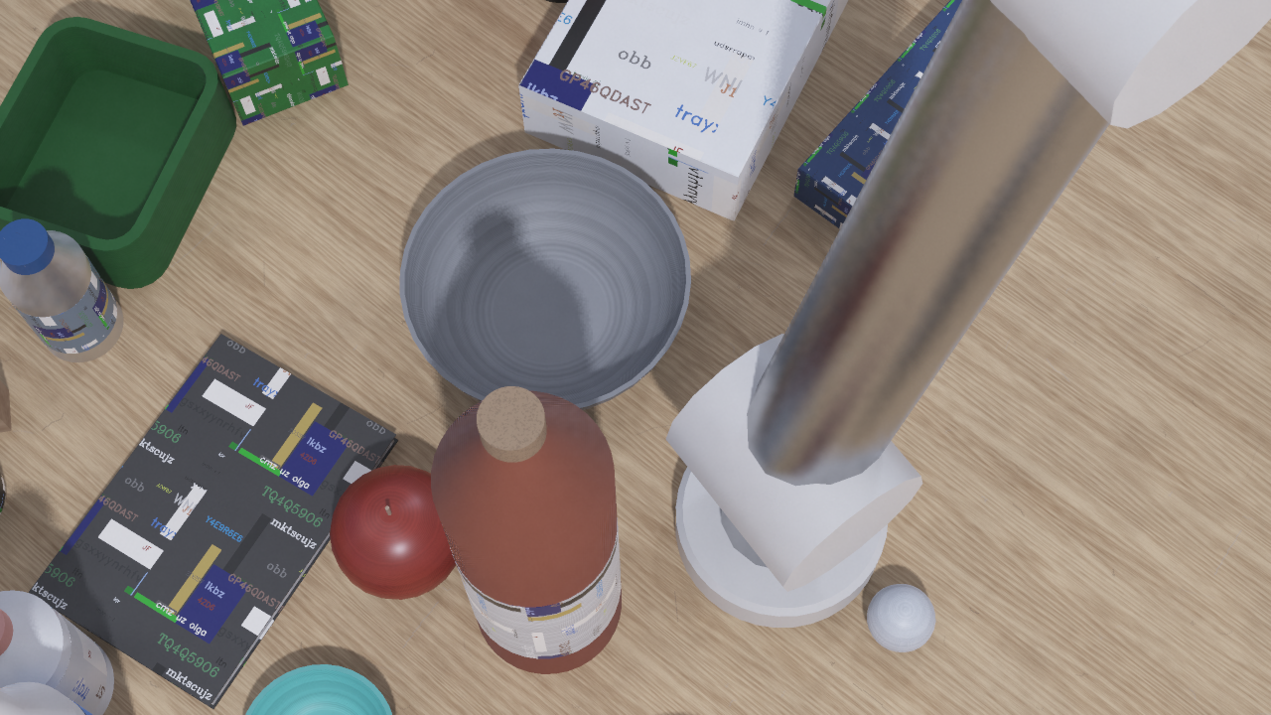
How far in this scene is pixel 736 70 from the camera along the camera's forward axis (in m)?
1.131

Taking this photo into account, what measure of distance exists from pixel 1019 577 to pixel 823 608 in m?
0.128

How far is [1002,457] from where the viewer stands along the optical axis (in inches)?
43.10

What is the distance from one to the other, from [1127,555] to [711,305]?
0.299 m

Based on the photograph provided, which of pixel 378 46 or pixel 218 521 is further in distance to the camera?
pixel 378 46

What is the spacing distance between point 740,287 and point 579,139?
14.3 centimetres

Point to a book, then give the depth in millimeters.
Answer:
[213,519], 1072 millimeters

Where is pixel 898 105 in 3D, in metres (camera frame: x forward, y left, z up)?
(1.147, -0.170, 0.163)

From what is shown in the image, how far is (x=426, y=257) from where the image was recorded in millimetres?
1111

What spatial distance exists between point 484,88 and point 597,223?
0.136 meters

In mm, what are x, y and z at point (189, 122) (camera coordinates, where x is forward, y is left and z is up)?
(1126, 283, 149)

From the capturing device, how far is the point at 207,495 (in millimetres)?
1078

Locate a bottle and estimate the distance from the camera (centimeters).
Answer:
(532, 526), 81.5 centimeters

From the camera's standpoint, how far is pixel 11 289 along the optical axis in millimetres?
1043

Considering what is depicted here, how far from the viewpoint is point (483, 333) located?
112.4cm

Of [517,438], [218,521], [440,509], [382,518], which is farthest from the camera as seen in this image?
[218,521]

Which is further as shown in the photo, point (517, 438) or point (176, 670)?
point (176, 670)

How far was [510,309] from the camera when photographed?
3.712 ft

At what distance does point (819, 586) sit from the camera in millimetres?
1028
